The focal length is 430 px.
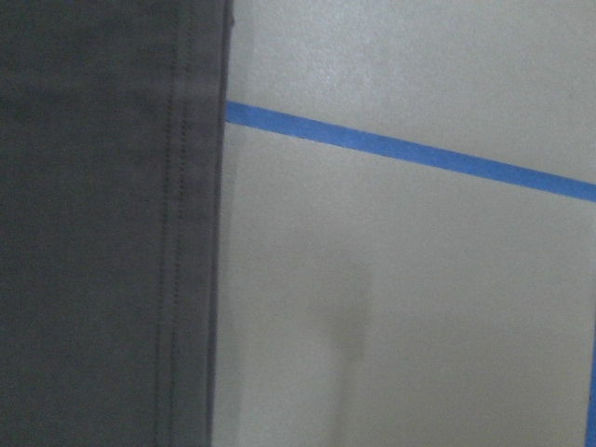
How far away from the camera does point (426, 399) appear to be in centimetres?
21.2

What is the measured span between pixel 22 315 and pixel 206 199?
0.283ft

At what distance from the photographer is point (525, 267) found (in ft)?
0.752

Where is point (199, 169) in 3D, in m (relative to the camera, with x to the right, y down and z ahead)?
(-0.044, -0.023, 0.192)

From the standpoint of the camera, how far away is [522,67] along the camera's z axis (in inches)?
9.32

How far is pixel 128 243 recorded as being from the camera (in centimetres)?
18.2

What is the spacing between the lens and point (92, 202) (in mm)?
180

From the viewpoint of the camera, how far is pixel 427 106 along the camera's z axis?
22.1 centimetres

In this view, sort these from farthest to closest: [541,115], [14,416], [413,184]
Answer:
[541,115], [413,184], [14,416]

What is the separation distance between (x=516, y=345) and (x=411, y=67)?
154mm

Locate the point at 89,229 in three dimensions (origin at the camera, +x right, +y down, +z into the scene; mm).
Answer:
(-87, 3, 178)

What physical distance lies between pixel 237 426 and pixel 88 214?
11.2 cm

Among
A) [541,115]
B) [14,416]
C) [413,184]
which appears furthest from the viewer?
[541,115]

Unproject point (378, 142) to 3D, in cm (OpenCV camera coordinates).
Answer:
(3.9, -3.9, 21.4)

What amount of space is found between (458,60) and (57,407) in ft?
0.814

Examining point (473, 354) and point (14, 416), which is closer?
point (14, 416)

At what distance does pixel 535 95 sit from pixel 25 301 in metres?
0.269

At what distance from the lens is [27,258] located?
0.568 feet

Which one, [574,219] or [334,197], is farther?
[574,219]

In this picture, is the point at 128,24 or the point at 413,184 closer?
the point at 128,24

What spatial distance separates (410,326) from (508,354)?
58 mm

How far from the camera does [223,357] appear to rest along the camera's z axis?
19.1 cm

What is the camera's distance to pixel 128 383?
178 millimetres
